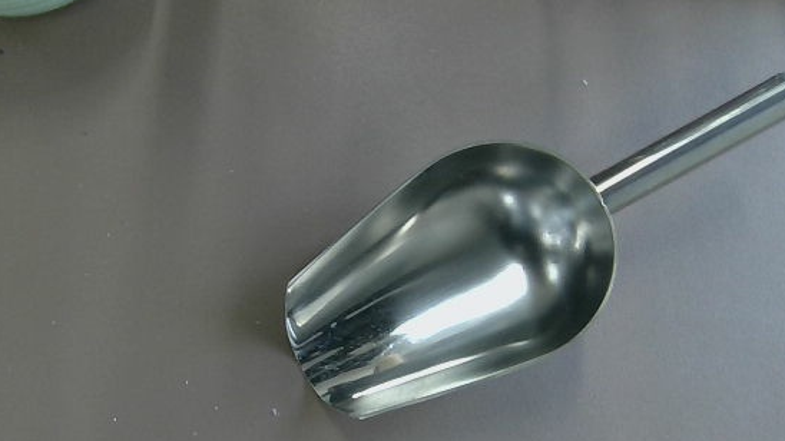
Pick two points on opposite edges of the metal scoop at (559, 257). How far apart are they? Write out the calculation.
Real span ≈ 8.2 cm
Edges: (515, 145), (586, 323)
Apparent span = √((586 - 515)² + (323 - 145)²) = 192 px
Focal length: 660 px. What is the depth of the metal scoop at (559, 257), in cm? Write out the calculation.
Distance from the camera = focal length × real span / apparent span = 660 × 8.2 / 192 = 28.2 cm
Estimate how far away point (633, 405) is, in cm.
30.8
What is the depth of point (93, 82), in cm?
34.1
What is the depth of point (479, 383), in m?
0.311
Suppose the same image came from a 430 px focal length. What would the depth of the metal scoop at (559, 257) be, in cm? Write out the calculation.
Distance from the camera = focal length × real span / apparent span = 430 × 8.2 / 192 = 18.4 cm
